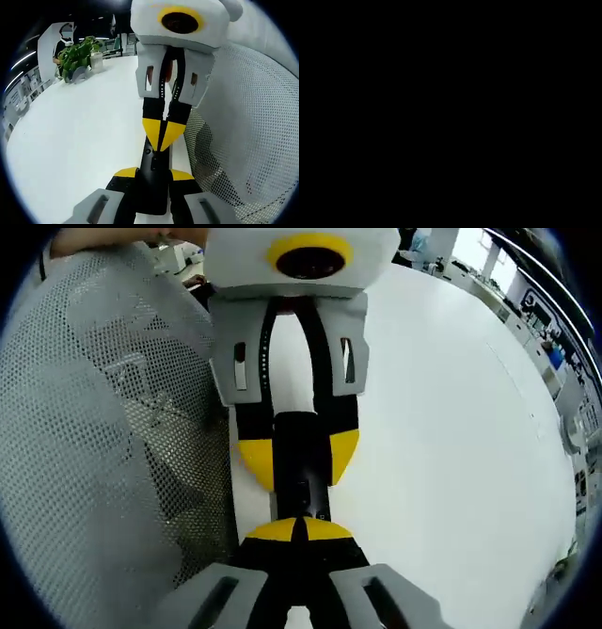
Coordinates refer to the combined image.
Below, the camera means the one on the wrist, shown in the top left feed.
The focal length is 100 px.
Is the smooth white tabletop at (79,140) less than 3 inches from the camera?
No.

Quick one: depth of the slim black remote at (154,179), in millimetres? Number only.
96

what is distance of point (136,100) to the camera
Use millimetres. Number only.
260

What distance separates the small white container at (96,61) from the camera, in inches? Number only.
16.1

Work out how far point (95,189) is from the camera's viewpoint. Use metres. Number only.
0.098

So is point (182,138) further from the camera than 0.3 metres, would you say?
No.

